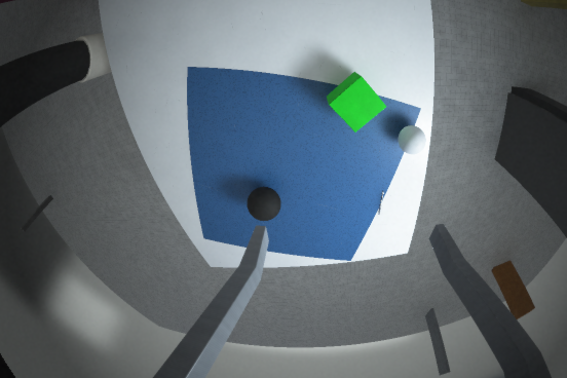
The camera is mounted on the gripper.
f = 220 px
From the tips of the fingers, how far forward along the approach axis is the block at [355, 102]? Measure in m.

About 0.197 m, forward only.

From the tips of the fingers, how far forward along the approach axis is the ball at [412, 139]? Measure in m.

About 0.205 m, forward only.

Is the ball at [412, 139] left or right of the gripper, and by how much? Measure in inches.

Just about 4.5 in right.

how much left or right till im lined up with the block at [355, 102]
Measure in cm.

Should be 2.9 cm right.

